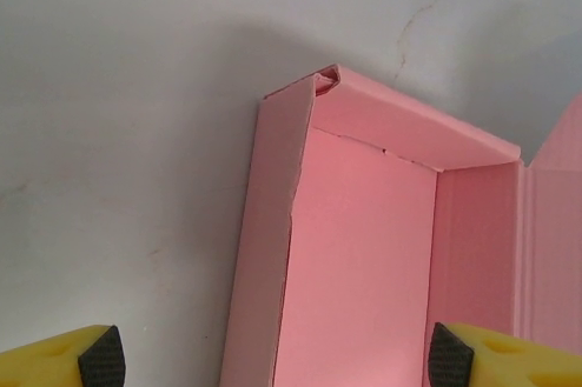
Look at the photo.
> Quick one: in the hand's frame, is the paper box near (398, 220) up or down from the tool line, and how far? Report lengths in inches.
Down by 1.3 in.
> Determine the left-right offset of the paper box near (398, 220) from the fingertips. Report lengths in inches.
Right by 2.1 in.
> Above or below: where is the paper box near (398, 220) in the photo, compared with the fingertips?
Above.
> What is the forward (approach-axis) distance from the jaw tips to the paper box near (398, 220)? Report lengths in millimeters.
Approximately 104 mm.
